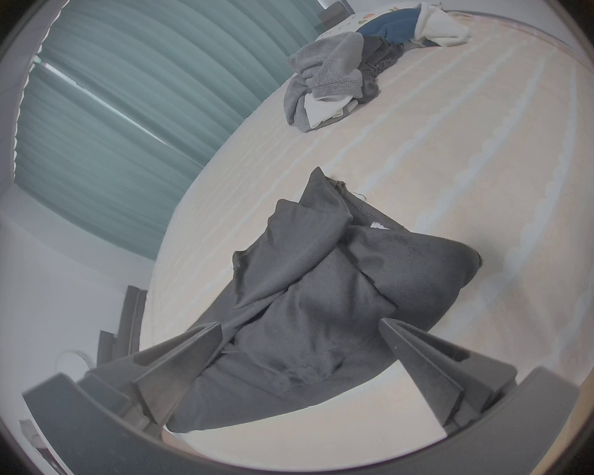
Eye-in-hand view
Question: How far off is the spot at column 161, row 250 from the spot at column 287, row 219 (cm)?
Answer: Close to 113.8 centimetres.

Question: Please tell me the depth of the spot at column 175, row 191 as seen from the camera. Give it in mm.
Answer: Its depth is about 1491 millimetres.

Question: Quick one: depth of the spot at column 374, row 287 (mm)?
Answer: 125 millimetres.

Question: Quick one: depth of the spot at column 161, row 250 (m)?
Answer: Its depth is about 0.951 metres.

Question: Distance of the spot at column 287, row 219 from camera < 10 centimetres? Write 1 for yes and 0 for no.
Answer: 0

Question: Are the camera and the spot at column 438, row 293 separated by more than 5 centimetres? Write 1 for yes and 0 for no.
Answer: 1

